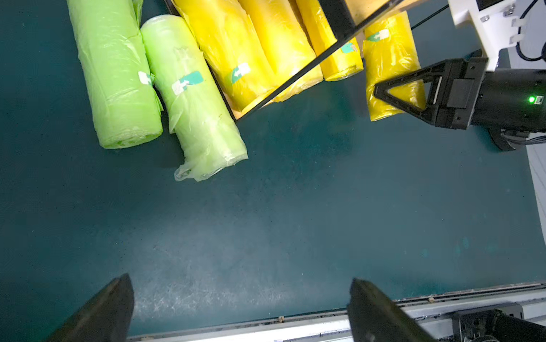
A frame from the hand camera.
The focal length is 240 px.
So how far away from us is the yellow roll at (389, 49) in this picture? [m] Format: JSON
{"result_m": 0.307}
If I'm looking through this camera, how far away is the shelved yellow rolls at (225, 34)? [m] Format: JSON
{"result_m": 0.210}
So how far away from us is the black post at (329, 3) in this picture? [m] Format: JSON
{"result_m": 0.119}
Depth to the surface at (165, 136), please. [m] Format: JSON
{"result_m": 0.231}
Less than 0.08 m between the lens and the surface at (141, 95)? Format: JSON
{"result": false}
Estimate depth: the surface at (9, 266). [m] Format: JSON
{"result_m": 0.163}
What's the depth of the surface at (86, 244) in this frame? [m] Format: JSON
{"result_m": 0.189}
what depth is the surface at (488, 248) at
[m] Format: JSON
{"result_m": 0.498}
